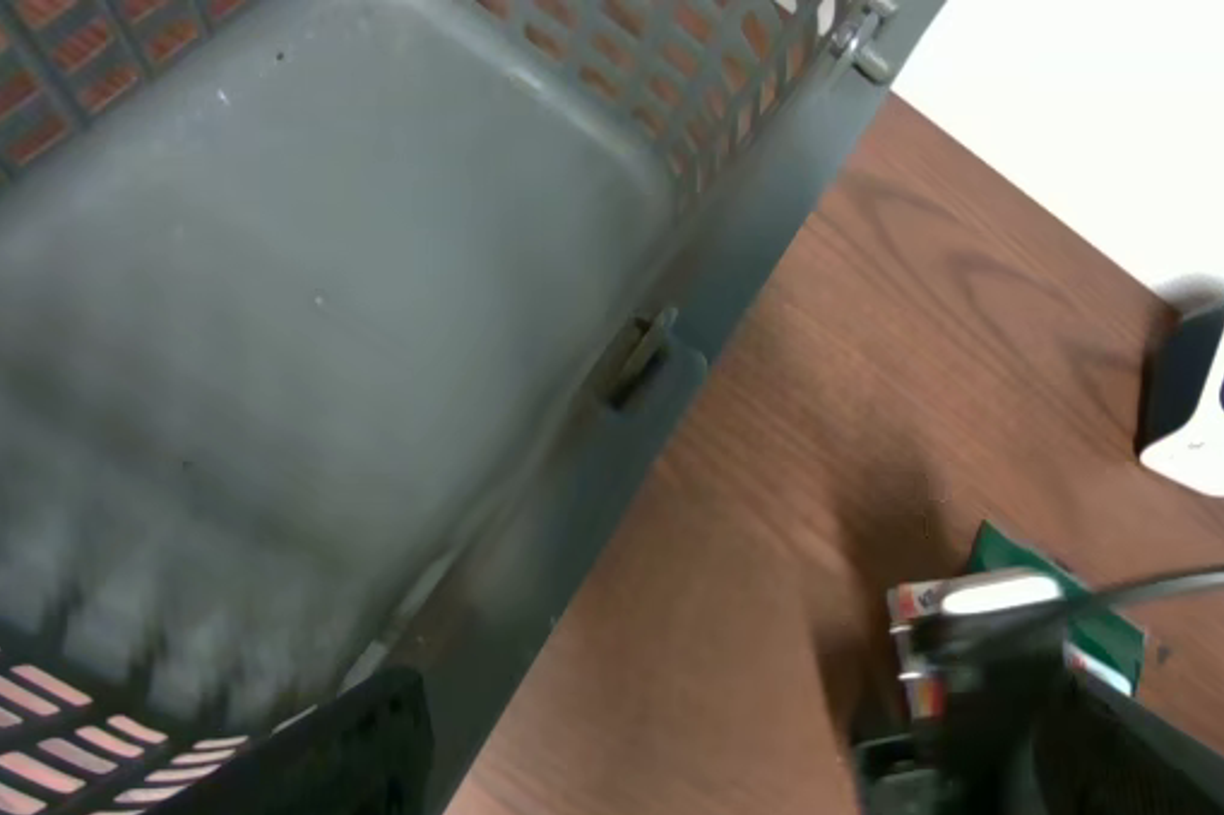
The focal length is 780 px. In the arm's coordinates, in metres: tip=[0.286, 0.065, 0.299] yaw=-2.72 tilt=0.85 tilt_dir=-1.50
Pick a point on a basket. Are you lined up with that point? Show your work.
Basket: at (323, 207)
Spot straight below the gripper: (489, 699)
Gap right in the picture ≈ -0.104 m
Gap up in the picture ≈ 0.228 m
Picture right, in the arm's axes = (cos(yaw), sin(yaw)) = (cos(-2.72), sin(-2.72)) = (-0.912, -0.409)
Picture up, in the arm's axes = (-sin(yaw), cos(yaw)) = (0.409, -0.912)
Move = gap right * picture right + gap up * picture up = -0.104 * (-0.912, -0.409) + 0.228 * (0.409, -0.912) = (0.188, -0.165) m
Goal = tip + move = (0.286, 0.065) + (0.188, -0.165) = (0.474, -0.100) m
Distance to move = sqrt(0.188^2 + (-0.165)^2) = 0.250 m
Lined up (within 0.02 m)? 0.250 >= 0.02, so no
